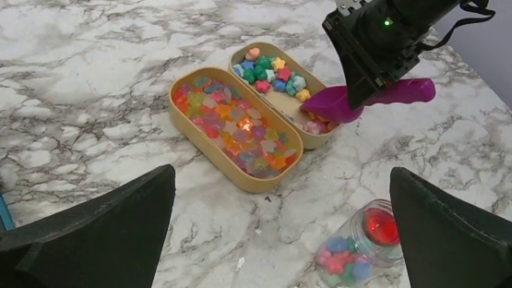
- closer_to_gripper the jar vs the scoop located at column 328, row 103: the jar
- gripper lateral delta to the shiny red round lid: 0.100 metres to the right
- TCP lateral offset to the tan tray located at column 241, row 179: 0.062 metres to the left
